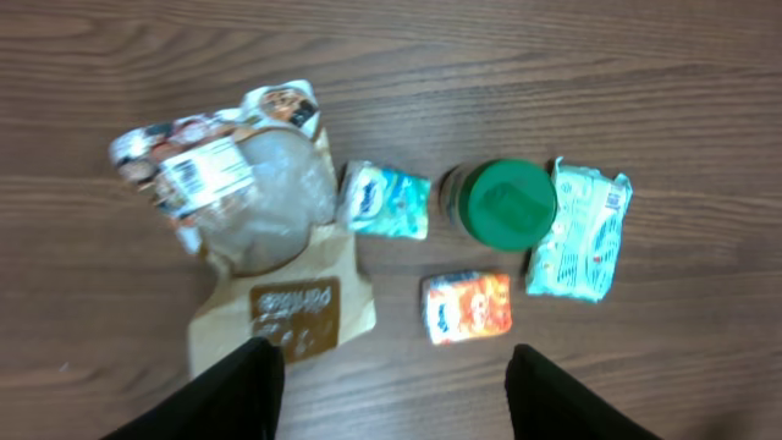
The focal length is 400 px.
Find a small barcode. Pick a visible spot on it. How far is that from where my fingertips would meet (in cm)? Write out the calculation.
Where the fingertips would meet: pixel (388, 361), depth ≈ 9.5 cm
Small barcode: pixel (186, 169), depth ≈ 27.8 cm
Ahead = object depth - fingertip depth = 27.8 - 9.5 = 18.3 cm
Right of the fingertips ≈ -14.5 cm
Down from the fingertips ≈ -7.0 cm
Total distance = √(ahead² + right² + down²) = √(18.3² + (-14.5)² + (-7.0)²) = 24.4 cm
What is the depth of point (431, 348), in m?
0.37
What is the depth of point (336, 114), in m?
0.34
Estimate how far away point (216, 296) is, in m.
0.31
